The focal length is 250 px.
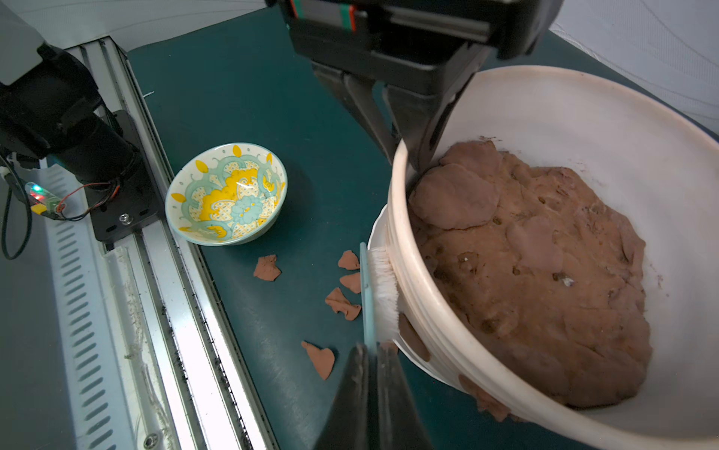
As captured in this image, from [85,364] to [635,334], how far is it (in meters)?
0.467

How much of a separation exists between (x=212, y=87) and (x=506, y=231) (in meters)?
0.497

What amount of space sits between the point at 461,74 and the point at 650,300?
8.53 inches

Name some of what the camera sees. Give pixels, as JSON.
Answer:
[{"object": "brush", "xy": [383, 296]}]

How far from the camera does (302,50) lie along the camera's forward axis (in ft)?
0.396

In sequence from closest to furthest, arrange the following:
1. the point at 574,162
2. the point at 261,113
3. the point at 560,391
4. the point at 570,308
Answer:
1. the point at 560,391
2. the point at 570,308
3. the point at 574,162
4. the point at 261,113

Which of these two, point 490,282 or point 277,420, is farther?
point 277,420

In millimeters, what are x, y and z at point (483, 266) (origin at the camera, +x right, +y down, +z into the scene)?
(87, 31, 184)

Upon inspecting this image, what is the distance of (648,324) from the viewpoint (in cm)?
17.7

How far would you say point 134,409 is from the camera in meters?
0.232

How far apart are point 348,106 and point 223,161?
0.799 feet

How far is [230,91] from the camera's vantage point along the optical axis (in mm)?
433

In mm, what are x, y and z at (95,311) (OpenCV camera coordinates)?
(-287, 90, 269)

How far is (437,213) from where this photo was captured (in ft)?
0.631

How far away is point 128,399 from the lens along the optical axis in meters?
0.235

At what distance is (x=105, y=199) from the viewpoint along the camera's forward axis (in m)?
0.314

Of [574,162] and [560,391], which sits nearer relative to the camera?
[560,391]

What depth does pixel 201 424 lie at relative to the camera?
229 millimetres
